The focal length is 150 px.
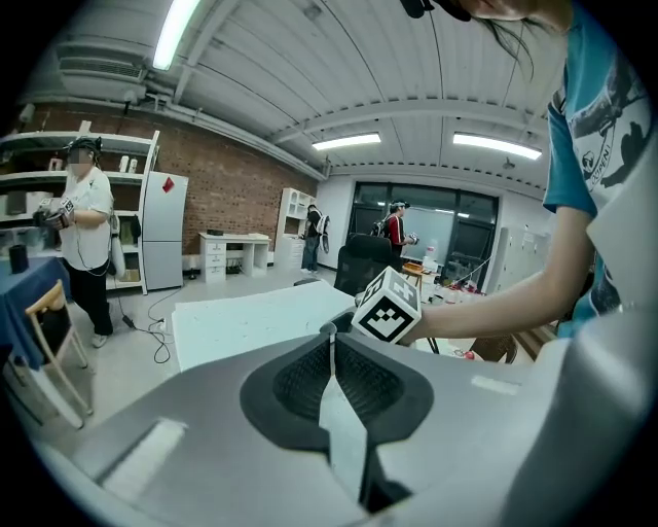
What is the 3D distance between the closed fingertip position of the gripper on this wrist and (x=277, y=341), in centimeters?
36.0

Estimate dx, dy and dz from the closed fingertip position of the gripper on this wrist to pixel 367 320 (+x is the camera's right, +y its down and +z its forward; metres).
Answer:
(0.038, 0.025, 0.075)

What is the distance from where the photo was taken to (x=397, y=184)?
3583mm

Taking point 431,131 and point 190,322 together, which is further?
point 431,131

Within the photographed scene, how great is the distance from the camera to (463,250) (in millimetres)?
2910

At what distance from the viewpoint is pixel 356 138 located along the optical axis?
1.957 metres

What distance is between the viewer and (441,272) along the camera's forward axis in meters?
3.175

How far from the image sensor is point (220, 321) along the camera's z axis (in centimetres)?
39.1

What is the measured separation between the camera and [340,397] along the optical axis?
24.9cm

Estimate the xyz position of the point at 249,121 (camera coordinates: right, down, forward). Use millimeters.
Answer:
(-1491, -2500, 2098)

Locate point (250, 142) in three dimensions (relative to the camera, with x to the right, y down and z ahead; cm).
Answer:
(-145.6, -210.0, 224.3)

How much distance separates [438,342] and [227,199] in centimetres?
333.3

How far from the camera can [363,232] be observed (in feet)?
13.531

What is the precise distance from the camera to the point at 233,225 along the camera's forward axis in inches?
105.50

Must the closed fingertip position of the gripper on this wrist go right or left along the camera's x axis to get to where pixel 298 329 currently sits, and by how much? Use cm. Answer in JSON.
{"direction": "left", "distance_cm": 10.8}

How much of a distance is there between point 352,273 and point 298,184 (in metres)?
3.447

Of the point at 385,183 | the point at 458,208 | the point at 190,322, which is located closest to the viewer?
the point at 190,322

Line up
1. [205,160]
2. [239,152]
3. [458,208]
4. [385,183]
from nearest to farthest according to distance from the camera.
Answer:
[205,160], [239,152], [458,208], [385,183]

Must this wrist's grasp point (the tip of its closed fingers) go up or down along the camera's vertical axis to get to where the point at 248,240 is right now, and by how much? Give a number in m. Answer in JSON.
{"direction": "up", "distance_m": 0.361}

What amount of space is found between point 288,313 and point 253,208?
3069 millimetres

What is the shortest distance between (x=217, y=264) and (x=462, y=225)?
488.2 centimetres

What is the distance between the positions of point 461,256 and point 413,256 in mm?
1115

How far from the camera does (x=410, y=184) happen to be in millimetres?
3416

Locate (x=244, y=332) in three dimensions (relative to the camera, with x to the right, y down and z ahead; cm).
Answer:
(-24.4, 21.0, 38.0)

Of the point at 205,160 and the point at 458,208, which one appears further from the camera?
the point at 458,208

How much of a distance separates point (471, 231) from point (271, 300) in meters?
4.125
